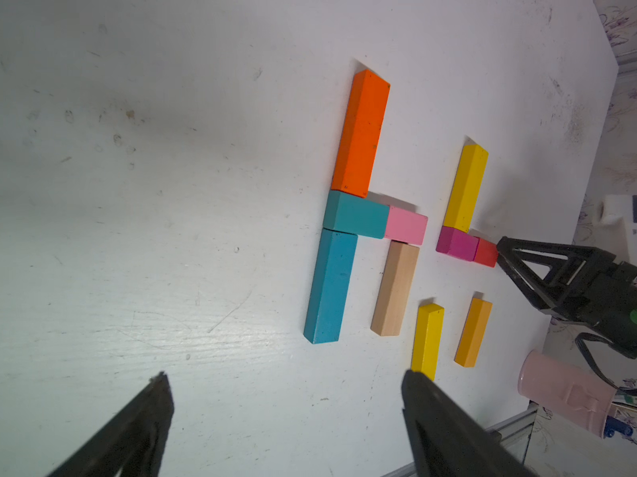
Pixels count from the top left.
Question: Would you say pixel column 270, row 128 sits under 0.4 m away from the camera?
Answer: Yes.

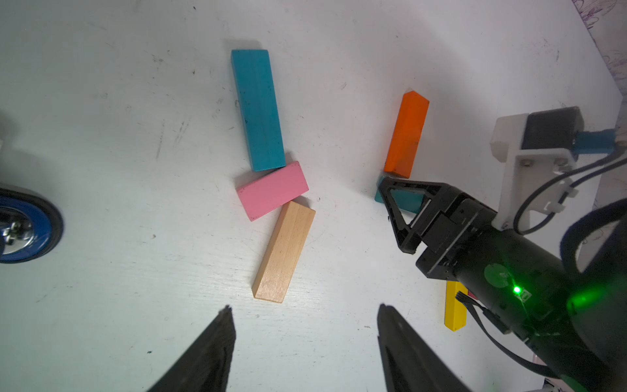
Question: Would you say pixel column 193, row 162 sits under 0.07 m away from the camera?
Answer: No.

